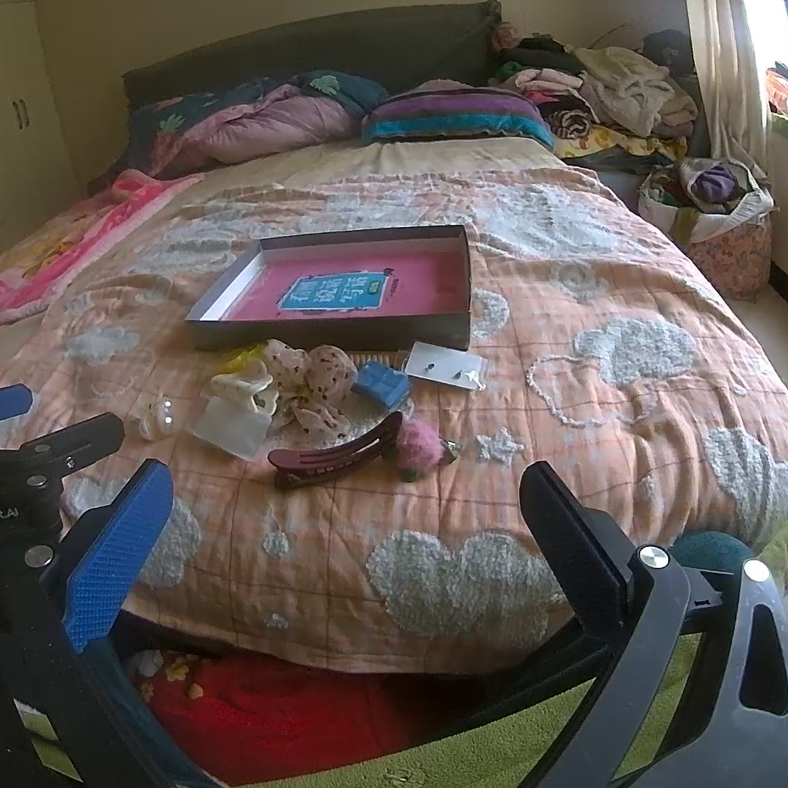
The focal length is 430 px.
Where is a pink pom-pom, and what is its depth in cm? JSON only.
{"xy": [421, 450], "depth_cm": 28.8}
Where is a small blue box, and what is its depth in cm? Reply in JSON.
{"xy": [383, 384], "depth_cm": 35.2}
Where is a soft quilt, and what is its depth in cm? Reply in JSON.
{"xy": [623, 375], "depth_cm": 33.7}
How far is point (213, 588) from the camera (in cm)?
28.1
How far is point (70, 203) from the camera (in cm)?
248.3
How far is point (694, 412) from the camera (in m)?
0.281
